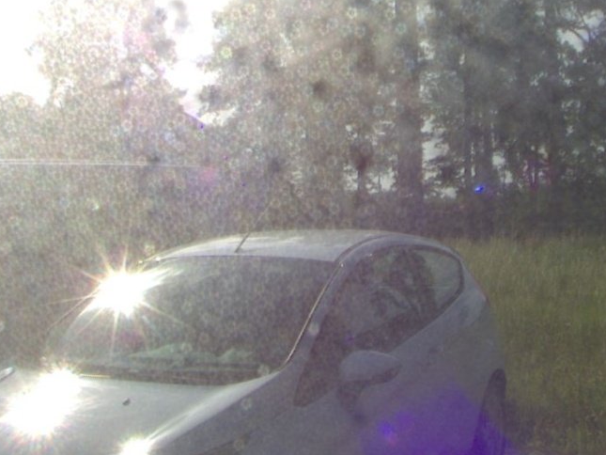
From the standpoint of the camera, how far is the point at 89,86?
6458 centimetres

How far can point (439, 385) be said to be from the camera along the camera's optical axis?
4.51 meters

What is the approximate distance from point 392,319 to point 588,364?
2.75 metres

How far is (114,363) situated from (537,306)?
812cm

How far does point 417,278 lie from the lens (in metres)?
4.73

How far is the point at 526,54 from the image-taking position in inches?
1747

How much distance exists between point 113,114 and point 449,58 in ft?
94.6

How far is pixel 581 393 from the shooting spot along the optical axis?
250 inches

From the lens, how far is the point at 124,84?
6147 cm

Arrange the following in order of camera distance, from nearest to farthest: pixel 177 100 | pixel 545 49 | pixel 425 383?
pixel 425 383, pixel 545 49, pixel 177 100

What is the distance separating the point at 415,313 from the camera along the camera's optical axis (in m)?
4.59

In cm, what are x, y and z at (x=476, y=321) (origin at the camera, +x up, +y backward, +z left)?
(-50, -514, -96)

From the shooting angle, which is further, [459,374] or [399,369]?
[459,374]

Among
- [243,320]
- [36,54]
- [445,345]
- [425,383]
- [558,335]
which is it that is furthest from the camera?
[36,54]

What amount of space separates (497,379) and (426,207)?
11.3 metres

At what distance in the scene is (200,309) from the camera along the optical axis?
5.37 meters

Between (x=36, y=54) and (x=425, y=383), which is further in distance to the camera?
(x=36, y=54)

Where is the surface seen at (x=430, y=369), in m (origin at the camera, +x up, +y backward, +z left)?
(-0.65, -4.40, -0.61)

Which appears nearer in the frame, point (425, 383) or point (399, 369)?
point (399, 369)

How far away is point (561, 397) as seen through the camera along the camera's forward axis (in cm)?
639

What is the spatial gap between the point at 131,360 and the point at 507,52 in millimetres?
42811

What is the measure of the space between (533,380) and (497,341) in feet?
5.20

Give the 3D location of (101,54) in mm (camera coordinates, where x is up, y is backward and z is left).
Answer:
(11660, -64456, 14108)
